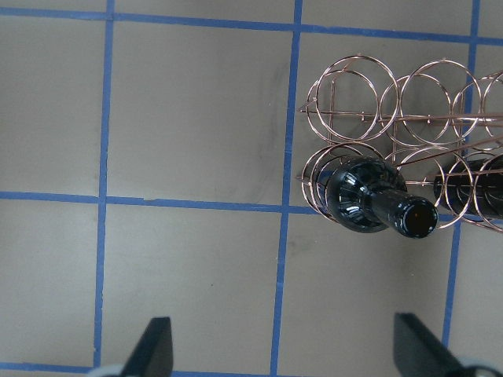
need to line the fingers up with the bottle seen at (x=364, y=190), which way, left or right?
right

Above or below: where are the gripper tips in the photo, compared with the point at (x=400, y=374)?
above

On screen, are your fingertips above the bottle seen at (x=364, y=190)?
no

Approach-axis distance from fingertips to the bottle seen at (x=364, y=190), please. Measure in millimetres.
154 mm

